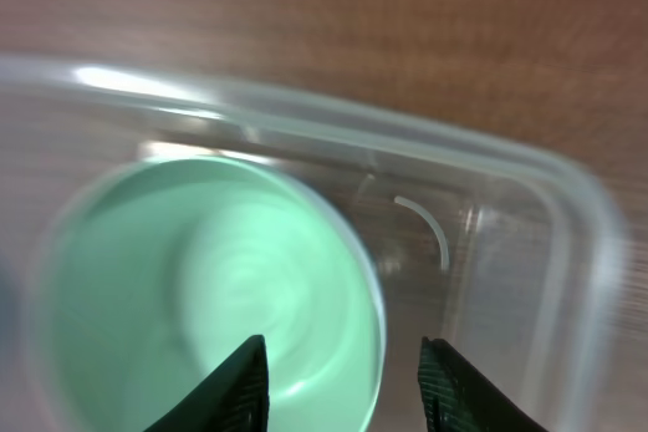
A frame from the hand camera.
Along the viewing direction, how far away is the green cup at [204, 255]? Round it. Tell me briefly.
Roughly 19 centimetres from the viewpoint.
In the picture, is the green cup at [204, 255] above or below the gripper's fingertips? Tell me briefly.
The green cup at [204, 255] appears above the gripper's fingertips in the picture.
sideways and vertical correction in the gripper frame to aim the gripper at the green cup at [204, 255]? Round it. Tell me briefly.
The gripper should go 7 centimetres left and 3 centimetres down.
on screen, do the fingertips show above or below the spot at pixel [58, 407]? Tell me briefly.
The fingertips appear above the spot at pixel [58, 407] in the camera image.
